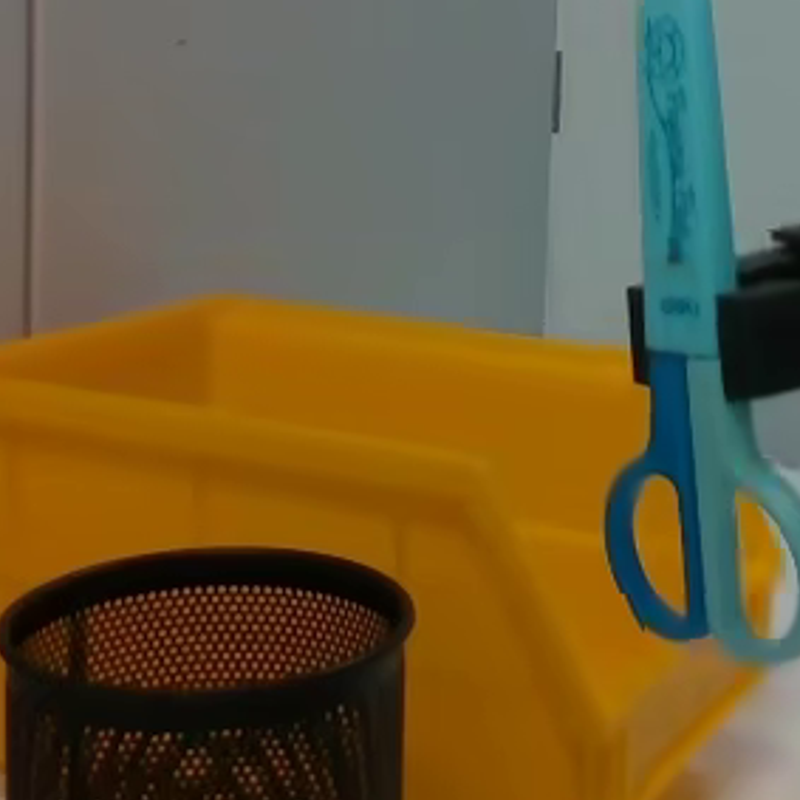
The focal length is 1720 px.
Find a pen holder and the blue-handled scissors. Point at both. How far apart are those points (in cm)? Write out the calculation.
Pen holder: at (202, 696), depth ≈ 31.6 cm
Blue-handled scissors: at (696, 272), depth ≈ 31.2 cm
Gap across the image ≈ 11.9 cm
Depth gap = 31.6 - 31.2 = 0.4 cm
Total distance = sqrt(gap across the image^2 + depth gap^2) = sqrt(11.9^2 + 0.4^2) = 11.9 cm
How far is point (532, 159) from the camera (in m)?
0.917
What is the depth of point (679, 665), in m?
0.467
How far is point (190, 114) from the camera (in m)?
0.636
